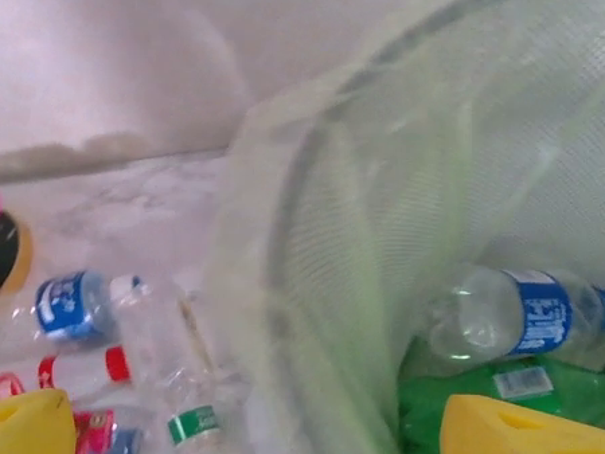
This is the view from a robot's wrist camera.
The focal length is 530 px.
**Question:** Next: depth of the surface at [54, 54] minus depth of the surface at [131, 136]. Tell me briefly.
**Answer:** Approximately -11.0 cm.

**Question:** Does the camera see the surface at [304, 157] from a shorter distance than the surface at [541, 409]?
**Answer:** Yes

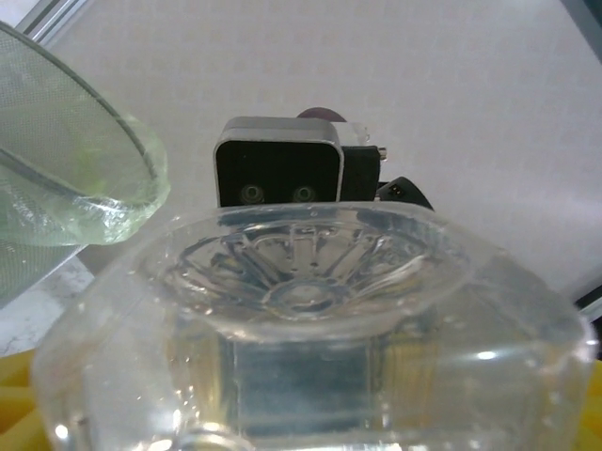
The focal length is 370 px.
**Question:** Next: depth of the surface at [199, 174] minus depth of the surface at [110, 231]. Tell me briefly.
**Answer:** Approximately 34.4 cm.

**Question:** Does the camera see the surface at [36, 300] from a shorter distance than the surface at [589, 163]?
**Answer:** Yes

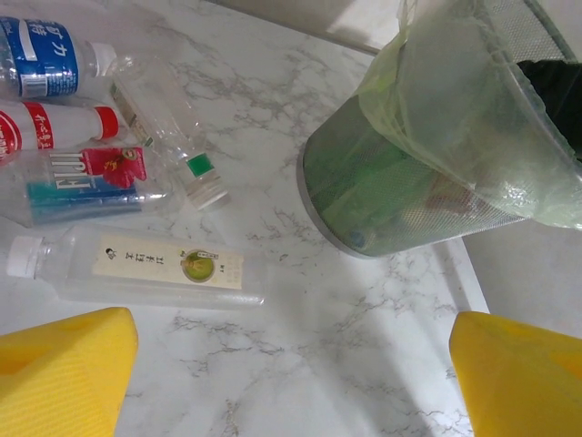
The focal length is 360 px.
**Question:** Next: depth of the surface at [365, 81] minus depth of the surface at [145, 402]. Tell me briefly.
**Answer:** Approximately 6.6 cm.

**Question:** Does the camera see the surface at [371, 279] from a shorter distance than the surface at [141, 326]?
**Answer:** No

